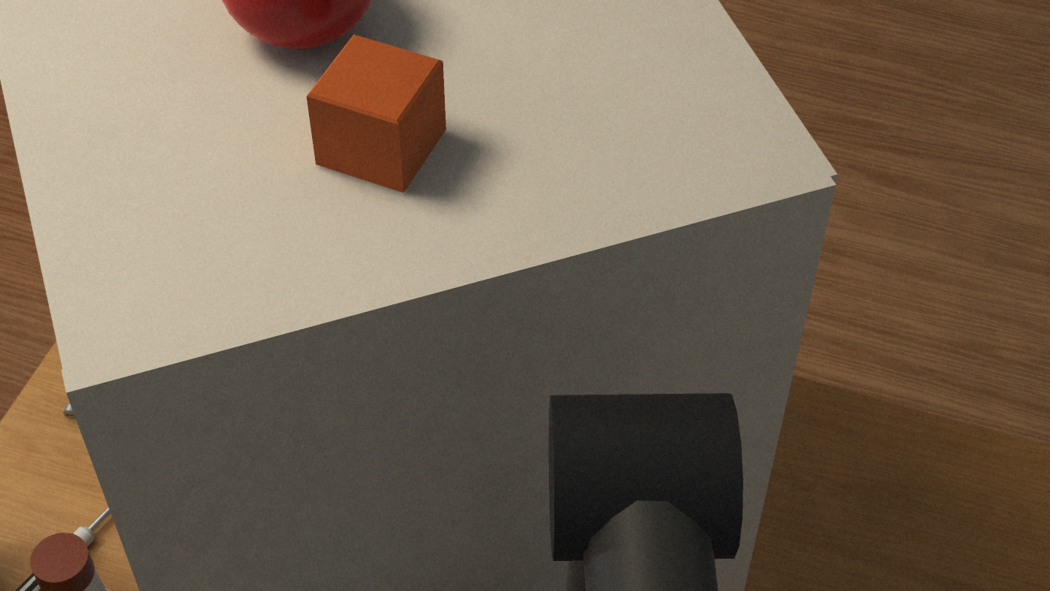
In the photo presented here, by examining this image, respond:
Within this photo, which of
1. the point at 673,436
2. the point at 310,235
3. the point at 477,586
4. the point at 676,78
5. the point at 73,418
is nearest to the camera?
the point at 673,436

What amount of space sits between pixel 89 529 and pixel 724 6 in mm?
1715

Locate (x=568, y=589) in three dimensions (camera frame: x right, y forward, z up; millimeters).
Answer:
(17, 594, -112)

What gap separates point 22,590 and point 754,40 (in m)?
1.719

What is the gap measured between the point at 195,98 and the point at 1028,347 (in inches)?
65.40

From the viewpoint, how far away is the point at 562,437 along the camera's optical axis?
1.583 feet

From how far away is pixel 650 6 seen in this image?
69.6cm

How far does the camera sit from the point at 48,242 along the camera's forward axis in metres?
0.603

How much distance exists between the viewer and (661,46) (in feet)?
2.226

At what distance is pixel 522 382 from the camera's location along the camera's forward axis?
65.0cm

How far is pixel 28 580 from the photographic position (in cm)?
105.6

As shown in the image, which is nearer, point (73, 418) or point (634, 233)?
point (634, 233)

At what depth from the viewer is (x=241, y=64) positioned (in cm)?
67.0

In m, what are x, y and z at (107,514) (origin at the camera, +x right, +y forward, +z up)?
(-0.294, 1.096, -0.154)

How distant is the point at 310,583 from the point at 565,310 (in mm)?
190

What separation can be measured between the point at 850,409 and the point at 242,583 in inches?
23.87

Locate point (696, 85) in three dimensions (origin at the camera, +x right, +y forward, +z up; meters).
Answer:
(0.073, 0.662, 0.089)

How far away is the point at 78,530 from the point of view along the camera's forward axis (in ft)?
3.548

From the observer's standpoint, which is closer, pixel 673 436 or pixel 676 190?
pixel 673 436

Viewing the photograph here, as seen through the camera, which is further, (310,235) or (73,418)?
(73,418)

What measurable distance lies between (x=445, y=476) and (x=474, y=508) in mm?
36

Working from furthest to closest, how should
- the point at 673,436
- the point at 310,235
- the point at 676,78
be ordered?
the point at 676,78 → the point at 310,235 → the point at 673,436

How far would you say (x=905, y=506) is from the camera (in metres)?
1.113
